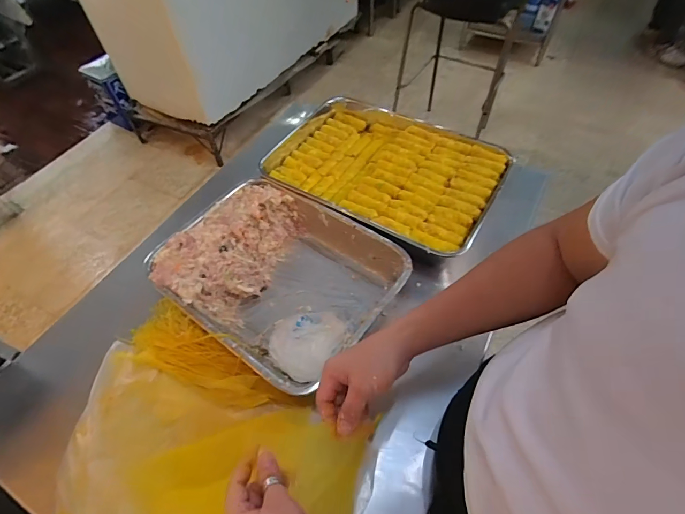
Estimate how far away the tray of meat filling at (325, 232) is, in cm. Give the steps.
Endpoints: (201, 210), (360, 340)
True span: about 37.8 cm
Apparent span = sqrt((360 - 201)^2 + (340 - 210)^2) = 205 px
Focal length: about 380 px
Depth = focal length * true span / apparent span = 380 * 37.8 / 205 = 70.1 cm
